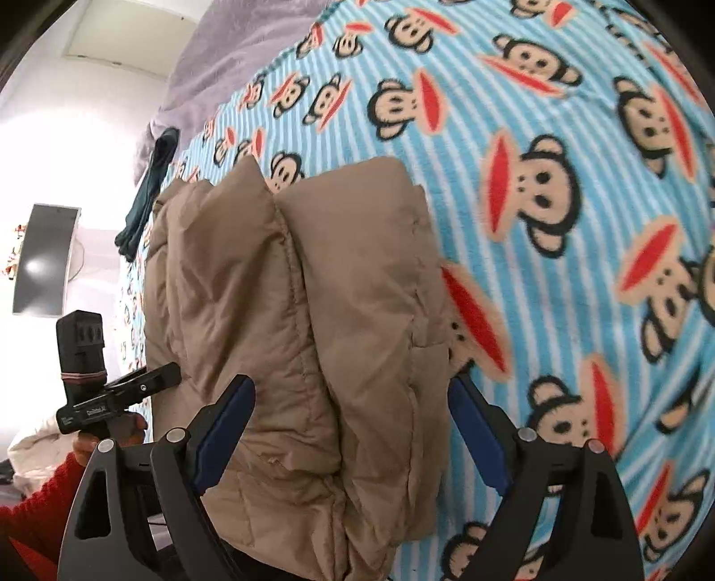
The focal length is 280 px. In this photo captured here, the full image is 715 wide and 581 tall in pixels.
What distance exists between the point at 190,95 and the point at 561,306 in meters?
1.017

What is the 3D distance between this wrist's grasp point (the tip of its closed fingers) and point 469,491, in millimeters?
125

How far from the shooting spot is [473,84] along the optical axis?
0.150 meters

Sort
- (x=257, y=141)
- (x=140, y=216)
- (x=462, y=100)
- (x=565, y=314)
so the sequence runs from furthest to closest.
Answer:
(x=140, y=216)
(x=257, y=141)
(x=462, y=100)
(x=565, y=314)

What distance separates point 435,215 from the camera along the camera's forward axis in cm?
17.6

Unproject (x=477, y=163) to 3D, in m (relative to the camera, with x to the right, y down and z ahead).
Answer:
(0.088, -0.098, 0.157)

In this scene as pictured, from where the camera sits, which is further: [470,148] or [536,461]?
[470,148]

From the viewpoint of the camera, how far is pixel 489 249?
0.154m

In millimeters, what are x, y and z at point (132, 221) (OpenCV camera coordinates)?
(-731, -281, 676)

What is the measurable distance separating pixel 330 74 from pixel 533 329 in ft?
1.118

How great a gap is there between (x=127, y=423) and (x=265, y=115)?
41.3 centimetres

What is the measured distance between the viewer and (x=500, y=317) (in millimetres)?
150

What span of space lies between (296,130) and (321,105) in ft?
0.136

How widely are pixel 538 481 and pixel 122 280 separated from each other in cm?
122.1

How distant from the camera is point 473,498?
0.143 m

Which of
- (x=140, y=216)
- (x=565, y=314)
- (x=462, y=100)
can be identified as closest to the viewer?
(x=565, y=314)

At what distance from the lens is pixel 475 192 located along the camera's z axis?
0.522 feet

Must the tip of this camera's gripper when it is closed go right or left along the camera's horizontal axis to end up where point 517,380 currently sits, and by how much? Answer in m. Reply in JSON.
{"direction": "right", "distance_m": 0.101}

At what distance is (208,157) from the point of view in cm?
41.5

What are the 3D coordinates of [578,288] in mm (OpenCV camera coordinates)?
(134, -10, 120)

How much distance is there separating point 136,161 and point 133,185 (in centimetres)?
15.2

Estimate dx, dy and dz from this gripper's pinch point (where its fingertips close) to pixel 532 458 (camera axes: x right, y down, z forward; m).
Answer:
(0.051, 0.008, -0.072)

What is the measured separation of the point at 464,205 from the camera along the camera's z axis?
164 mm

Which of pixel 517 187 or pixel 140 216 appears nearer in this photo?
pixel 517 187

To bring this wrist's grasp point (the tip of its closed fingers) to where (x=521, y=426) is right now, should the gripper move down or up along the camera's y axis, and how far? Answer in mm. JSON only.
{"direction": "down", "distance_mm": 39}

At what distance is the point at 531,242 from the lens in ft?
0.455

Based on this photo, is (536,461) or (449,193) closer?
(536,461)
